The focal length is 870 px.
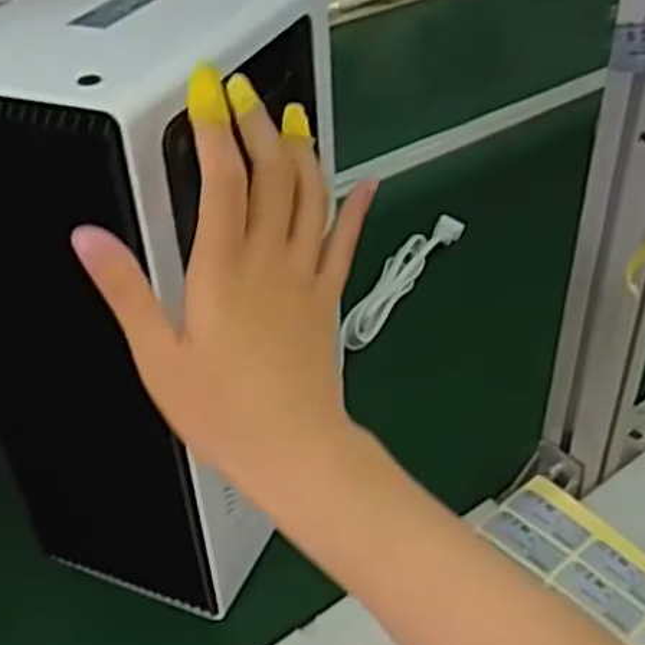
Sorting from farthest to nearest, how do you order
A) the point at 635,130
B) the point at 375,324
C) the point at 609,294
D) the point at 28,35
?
1. the point at 375,324
2. the point at 609,294
3. the point at 635,130
4. the point at 28,35

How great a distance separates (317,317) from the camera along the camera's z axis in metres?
0.367

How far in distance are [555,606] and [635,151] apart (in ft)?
0.841

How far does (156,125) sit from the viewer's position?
0.363 metres

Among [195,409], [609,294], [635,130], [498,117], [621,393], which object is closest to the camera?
[195,409]

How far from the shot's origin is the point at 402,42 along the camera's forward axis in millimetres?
1510

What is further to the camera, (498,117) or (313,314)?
(498,117)

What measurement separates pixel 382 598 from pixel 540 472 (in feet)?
1.002

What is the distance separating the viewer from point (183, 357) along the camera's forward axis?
340 millimetres

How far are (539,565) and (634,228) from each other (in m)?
0.215

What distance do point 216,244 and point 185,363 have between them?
1.92 inches

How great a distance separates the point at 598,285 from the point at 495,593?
25.5cm

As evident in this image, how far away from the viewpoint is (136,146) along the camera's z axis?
356 millimetres

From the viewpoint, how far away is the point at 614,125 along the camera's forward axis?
46.5cm

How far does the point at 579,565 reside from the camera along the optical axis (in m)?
0.540

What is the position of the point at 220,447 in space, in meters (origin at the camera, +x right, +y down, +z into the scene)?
(-0.040, 0.049, 0.339)

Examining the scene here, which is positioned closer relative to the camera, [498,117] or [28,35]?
[28,35]

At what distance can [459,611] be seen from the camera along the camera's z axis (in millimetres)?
315

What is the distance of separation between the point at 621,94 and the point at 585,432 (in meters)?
0.232

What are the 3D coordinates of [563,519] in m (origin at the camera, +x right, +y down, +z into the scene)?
(0.157, 0.128, 0.567)

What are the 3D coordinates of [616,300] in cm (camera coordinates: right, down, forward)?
(17.0, -1.3, 50.4)

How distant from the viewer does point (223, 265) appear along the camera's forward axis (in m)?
0.345

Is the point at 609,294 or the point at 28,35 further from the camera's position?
the point at 609,294
